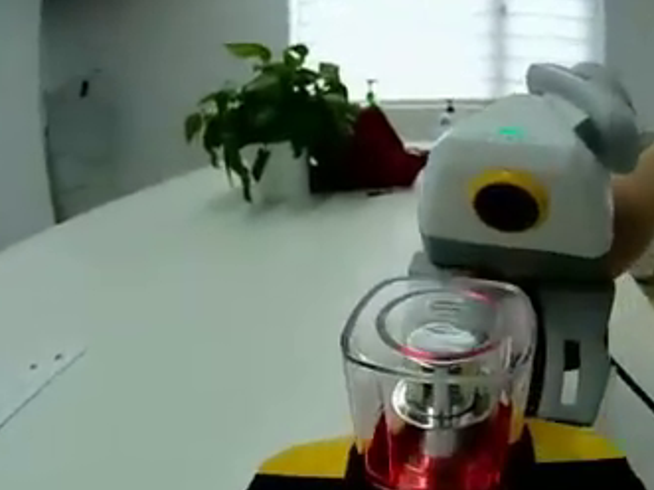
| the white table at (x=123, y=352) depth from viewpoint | 38.6 cm |
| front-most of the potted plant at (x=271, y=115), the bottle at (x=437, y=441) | the bottle |
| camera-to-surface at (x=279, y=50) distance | 231.8 cm |
